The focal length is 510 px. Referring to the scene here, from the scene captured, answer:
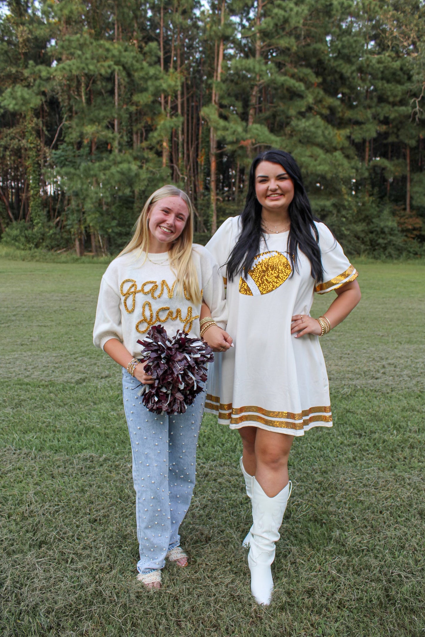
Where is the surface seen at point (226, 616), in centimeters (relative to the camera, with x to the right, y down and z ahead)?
(5, 106, 180)

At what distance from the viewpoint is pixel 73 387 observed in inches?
176

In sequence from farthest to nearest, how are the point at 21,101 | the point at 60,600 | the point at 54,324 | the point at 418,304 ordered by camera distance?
the point at 21,101
the point at 418,304
the point at 54,324
the point at 60,600

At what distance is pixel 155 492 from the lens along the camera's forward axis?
6.26ft

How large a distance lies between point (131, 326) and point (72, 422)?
1981 mm

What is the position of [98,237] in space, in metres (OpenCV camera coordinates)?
(-4.99, -3.53, 22.08)

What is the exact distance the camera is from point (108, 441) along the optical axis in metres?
3.31

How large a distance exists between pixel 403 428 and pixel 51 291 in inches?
340

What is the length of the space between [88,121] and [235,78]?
607cm

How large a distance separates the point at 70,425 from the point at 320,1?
21000 mm

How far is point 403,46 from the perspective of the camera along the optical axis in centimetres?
2184

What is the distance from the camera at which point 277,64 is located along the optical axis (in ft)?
71.5

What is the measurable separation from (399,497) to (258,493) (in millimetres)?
1087

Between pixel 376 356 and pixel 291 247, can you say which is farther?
pixel 376 356

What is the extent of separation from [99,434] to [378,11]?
76.3 ft

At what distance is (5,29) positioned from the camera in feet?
73.8

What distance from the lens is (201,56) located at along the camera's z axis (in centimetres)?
2305

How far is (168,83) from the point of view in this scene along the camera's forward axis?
19.1 metres

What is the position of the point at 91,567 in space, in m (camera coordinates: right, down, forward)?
(-0.49, 1.01, 2.06)

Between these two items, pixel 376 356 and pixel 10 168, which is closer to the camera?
pixel 376 356

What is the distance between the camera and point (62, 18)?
778 inches

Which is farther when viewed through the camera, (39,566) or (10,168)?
(10,168)

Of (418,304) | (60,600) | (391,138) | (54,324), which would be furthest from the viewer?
(391,138)
